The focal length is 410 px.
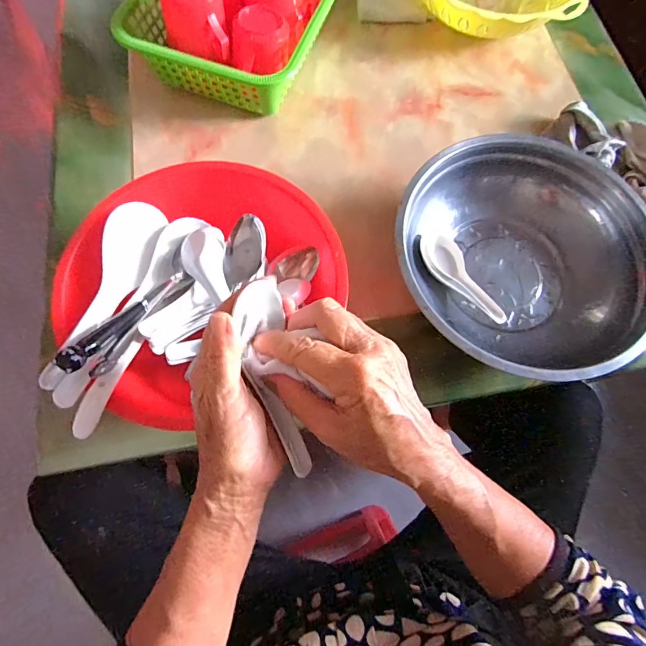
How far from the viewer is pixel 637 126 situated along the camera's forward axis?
0.500m

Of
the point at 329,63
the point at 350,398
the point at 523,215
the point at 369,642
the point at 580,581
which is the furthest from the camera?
the point at 329,63

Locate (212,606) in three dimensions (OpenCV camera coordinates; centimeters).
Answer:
(-6.9, 17.7, 26.5)

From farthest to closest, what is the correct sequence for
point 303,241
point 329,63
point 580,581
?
point 329,63 > point 303,241 > point 580,581

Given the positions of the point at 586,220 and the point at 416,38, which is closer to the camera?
the point at 586,220

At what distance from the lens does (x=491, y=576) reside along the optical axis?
29.2cm

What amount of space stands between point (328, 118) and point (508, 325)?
340mm

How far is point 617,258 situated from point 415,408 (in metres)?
0.320

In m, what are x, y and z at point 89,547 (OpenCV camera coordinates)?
(-0.235, 0.225, 0.424)

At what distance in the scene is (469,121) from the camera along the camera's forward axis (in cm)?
53.3

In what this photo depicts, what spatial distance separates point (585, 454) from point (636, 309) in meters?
0.192

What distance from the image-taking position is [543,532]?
0.295m

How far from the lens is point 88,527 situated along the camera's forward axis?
0.423 m

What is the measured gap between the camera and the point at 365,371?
230 millimetres

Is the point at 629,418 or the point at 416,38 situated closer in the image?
the point at 629,418

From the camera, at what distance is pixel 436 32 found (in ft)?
1.908

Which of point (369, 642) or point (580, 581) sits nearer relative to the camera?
point (580, 581)

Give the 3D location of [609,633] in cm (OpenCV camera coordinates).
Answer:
(17.7, 19.1, 26.1)

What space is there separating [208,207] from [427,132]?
29.8cm

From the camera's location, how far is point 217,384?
242 millimetres

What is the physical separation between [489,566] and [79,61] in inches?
28.63

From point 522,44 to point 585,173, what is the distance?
273mm

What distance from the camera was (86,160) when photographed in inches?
19.31
